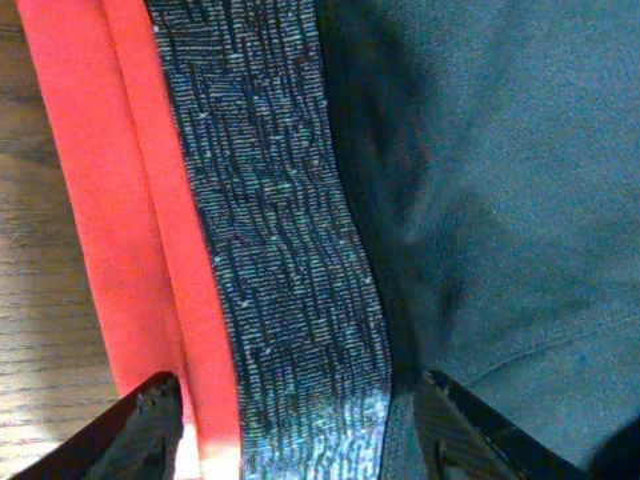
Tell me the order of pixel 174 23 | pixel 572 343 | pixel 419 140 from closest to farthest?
pixel 174 23, pixel 419 140, pixel 572 343

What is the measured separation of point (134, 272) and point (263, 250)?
2.9cm

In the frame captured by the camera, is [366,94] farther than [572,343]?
No

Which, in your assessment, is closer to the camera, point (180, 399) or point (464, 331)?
point (180, 399)

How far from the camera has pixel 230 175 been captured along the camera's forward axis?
92mm

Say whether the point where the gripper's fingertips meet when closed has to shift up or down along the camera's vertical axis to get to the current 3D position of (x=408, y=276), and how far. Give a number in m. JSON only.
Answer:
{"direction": "up", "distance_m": 0.024}

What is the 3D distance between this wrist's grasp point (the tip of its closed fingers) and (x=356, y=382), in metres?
0.014

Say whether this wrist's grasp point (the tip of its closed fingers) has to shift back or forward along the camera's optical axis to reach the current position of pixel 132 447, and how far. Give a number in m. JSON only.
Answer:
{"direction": "back", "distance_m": 0.027}

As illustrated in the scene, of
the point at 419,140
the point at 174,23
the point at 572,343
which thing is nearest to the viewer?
the point at 174,23

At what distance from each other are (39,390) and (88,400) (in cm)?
1.1

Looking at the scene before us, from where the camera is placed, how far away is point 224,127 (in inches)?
3.59

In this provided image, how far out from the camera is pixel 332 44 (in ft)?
0.326

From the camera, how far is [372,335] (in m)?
0.098

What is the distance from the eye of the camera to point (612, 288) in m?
0.136

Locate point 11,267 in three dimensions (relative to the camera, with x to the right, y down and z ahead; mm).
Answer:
(-71, 6, 96)

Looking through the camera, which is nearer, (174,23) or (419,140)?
(174,23)

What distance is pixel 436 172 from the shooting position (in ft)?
0.380

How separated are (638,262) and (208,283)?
0.130 m

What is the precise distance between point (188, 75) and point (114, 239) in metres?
0.039

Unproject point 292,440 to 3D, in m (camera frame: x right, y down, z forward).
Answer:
(-0.006, 0.043, 0.093)

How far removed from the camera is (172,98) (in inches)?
3.46

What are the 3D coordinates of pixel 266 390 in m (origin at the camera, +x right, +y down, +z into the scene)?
(-0.011, 0.031, 0.089)

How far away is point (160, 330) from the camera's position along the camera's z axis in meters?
0.095

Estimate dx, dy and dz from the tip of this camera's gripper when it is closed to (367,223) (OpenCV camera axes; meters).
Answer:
(0.017, -0.038, 0.012)

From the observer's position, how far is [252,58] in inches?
3.60

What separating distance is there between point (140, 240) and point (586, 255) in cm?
12.5

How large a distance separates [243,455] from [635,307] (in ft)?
0.416
